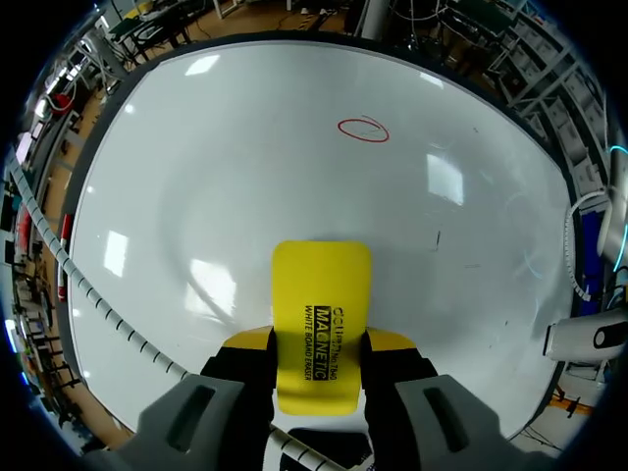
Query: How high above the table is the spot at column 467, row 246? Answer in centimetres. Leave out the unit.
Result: 0.0
